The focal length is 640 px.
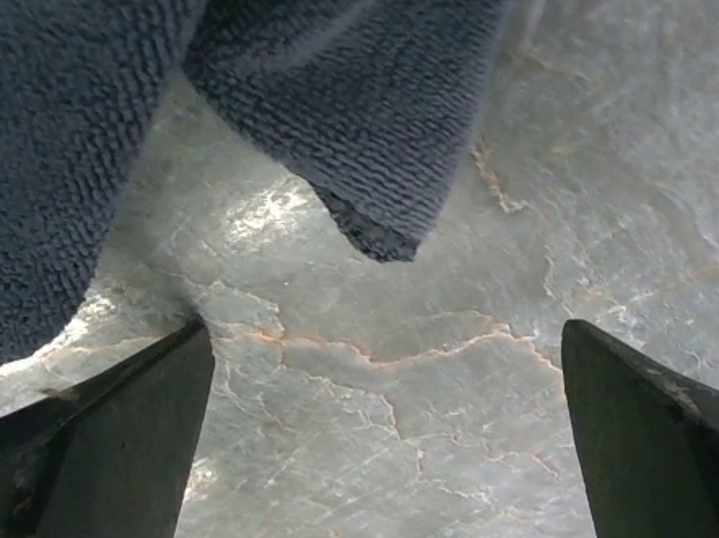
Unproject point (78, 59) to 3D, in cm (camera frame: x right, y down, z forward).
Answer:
(-3.6, -2.7, 8.1)

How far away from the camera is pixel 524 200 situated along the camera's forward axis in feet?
0.468

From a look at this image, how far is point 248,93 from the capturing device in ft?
0.311

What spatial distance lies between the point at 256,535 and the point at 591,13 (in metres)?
0.216

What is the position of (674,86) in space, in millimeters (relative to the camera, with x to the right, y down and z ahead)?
(66, -38, 128)

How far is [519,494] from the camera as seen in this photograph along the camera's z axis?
292 millimetres

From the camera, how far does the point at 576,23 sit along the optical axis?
0.111 metres

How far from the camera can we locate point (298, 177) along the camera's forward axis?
0.122 m

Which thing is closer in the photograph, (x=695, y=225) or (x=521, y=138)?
(x=521, y=138)

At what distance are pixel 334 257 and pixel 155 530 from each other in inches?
2.51

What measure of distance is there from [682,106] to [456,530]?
23.6 centimetres

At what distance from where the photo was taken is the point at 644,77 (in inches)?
4.88

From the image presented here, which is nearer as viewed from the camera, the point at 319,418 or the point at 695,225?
the point at 695,225

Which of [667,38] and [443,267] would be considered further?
[443,267]

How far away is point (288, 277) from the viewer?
5.61 inches

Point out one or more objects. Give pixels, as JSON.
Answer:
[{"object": "dark grey cloth", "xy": [57, 57]}]

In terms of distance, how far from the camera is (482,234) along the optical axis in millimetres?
148

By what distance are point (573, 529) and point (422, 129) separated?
32.8 centimetres
